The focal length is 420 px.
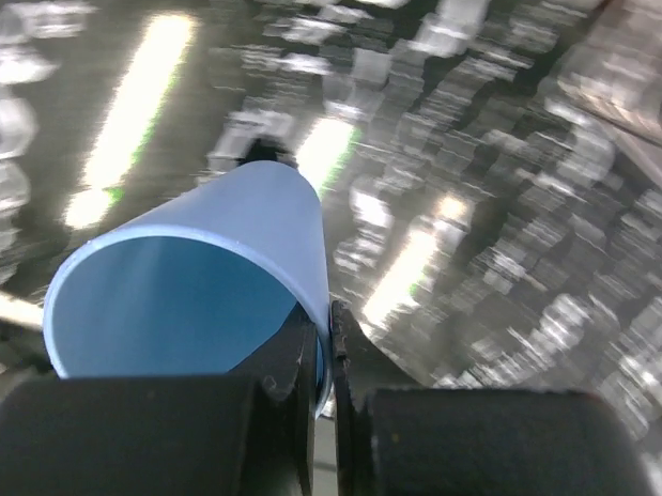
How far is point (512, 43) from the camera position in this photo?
0.262 meters

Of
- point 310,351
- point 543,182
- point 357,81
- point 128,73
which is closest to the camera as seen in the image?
point 310,351

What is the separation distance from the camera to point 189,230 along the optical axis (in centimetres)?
10.7

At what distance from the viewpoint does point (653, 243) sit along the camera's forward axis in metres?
0.354

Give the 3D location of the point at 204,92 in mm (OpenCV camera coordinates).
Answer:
(-73, -90, 241)

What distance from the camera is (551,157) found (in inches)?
11.86

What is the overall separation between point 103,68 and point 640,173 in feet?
1.246

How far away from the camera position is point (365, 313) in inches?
12.98

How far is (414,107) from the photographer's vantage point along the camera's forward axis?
0.878 feet

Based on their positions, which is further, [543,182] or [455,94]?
[543,182]

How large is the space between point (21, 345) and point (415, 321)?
28.7 cm

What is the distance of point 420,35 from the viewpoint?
250 millimetres

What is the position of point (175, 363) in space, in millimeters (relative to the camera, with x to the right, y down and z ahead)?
(-61, 45, 162)

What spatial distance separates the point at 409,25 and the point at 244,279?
0.177 m

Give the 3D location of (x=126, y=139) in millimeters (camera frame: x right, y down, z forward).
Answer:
(-120, -64, 244)

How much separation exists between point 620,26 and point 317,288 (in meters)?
0.280

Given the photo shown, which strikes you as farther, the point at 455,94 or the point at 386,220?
the point at 386,220

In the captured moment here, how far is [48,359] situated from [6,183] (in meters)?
0.124

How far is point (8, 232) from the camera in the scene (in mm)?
254

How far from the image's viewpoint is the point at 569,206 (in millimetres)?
322

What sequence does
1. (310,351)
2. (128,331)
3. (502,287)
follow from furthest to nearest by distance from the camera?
1. (502,287)
2. (128,331)
3. (310,351)

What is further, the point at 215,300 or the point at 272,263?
the point at 215,300

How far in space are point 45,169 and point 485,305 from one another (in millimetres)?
329
